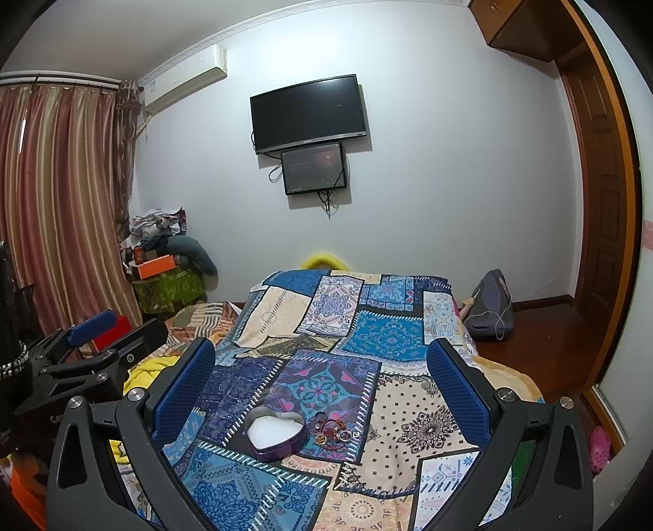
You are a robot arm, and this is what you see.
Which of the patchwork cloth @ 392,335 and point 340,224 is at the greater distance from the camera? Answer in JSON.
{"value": "point 340,224"}

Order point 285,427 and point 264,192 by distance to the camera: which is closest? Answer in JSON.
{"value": "point 285,427"}

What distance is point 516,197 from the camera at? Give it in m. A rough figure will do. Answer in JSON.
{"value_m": 1.3}

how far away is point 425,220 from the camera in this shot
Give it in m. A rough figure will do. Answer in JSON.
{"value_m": 1.5}

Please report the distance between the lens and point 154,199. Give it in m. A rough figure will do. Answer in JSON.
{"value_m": 1.9}

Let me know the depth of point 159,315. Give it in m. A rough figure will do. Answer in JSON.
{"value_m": 1.6}

